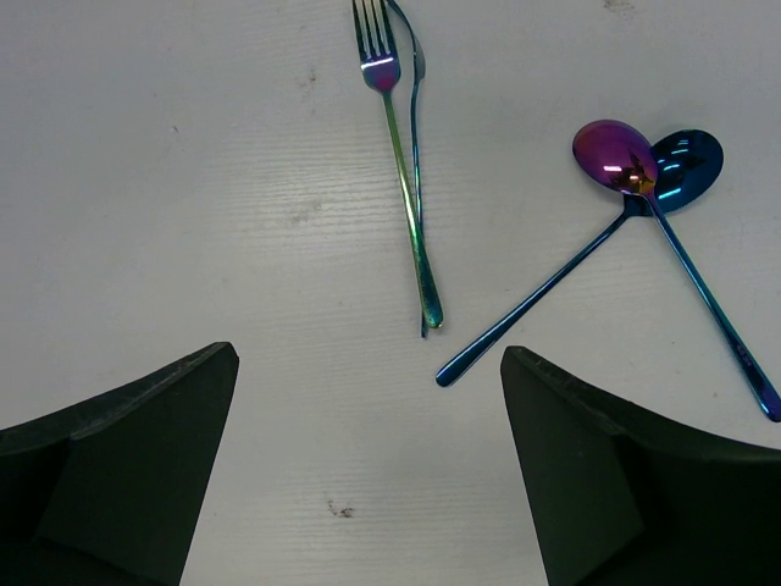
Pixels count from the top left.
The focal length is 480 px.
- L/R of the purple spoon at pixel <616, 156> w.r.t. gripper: Right
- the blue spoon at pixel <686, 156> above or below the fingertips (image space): Above
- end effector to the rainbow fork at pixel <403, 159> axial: 17 cm
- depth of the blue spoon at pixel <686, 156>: 26 cm
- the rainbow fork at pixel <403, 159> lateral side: Right
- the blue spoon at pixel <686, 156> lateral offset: Right: 17 cm
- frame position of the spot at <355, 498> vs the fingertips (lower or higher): Lower
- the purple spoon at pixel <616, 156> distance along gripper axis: 15 cm
